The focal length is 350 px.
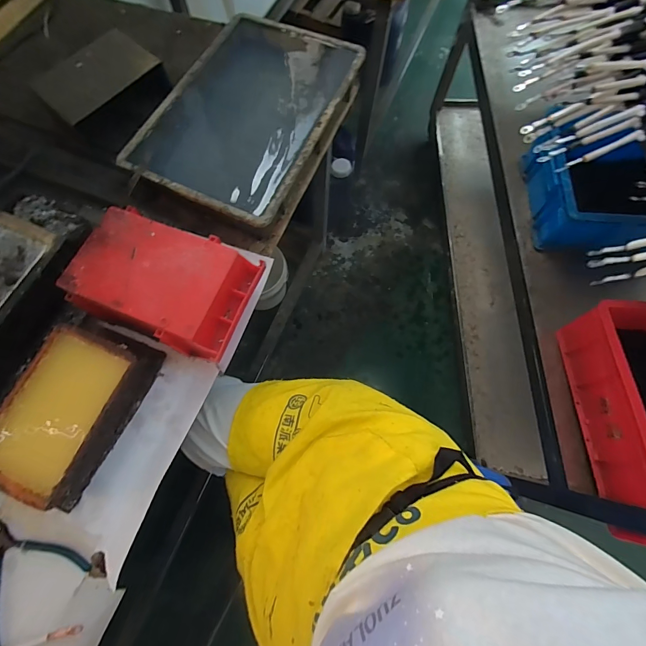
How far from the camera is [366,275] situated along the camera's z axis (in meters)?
1.471

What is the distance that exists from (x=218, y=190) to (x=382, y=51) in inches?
27.61

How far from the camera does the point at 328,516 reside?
0.409 meters

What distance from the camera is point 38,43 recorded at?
2.481 feet

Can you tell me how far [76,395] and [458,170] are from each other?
1597 millimetres

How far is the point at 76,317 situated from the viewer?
561 mm

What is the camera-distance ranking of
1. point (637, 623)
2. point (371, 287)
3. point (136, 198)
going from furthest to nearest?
point (371, 287)
point (136, 198)
point (637, 623)

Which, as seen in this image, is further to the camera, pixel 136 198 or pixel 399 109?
pixel 399 109

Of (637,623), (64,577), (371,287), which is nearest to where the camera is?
(637,623)

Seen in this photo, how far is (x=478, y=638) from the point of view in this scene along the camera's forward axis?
0.647ft

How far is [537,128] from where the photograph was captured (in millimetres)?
527

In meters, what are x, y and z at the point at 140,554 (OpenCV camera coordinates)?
(-0.480, 0.599, 0.968)

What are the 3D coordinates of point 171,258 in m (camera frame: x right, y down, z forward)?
(-0.209, -0.092, 0.472)

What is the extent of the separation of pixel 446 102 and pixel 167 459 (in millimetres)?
1893

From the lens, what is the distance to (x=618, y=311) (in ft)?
2.683

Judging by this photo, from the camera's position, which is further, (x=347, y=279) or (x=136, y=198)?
(x=347, y=279)

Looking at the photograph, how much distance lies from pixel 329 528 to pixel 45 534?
1.260ft

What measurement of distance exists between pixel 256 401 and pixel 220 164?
564mm

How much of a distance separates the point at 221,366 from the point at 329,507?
0.243 metres

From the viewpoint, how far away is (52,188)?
1.969ft

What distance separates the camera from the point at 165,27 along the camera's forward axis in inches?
30.03

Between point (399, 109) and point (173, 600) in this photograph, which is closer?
point (173, 600)

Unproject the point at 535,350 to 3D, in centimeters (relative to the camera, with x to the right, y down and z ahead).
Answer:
(47.1, 5.4, 81.7)
